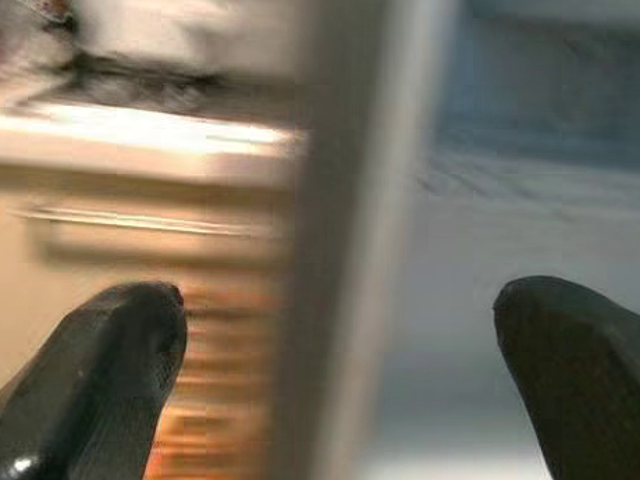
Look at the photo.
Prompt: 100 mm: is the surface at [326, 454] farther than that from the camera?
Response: yes

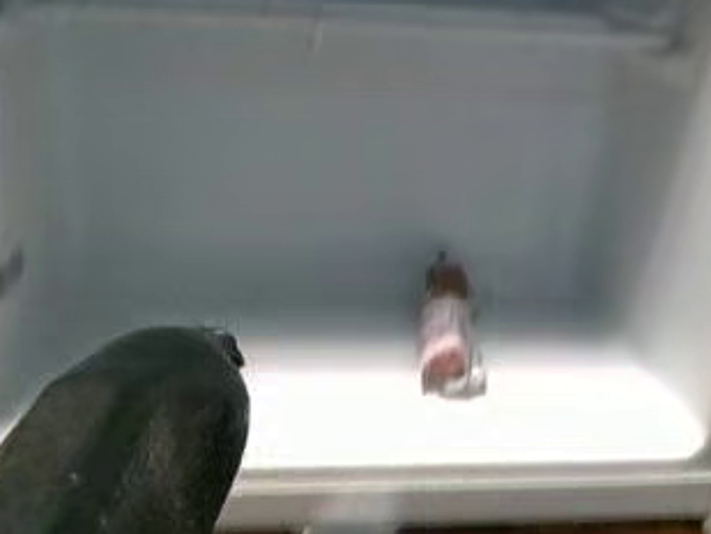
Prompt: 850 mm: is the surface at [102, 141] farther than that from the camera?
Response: no

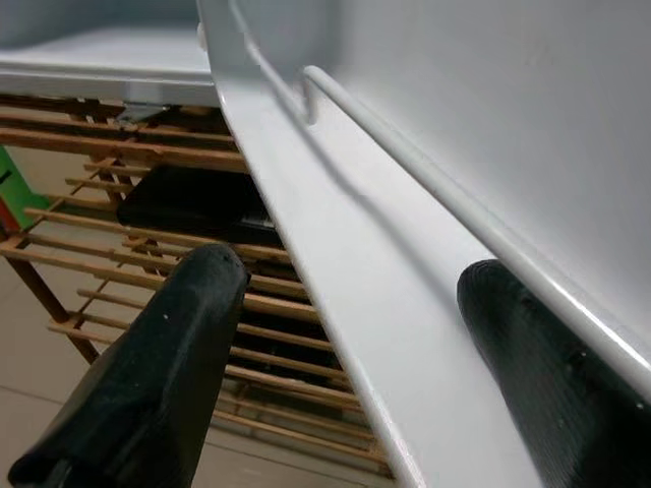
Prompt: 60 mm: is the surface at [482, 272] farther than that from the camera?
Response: yes

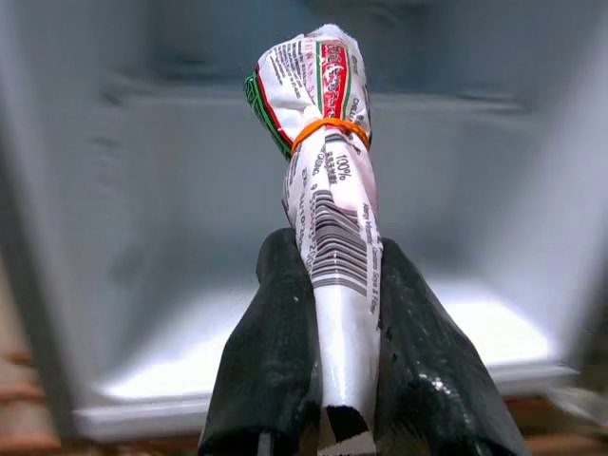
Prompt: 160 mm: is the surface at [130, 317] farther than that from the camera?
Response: yes

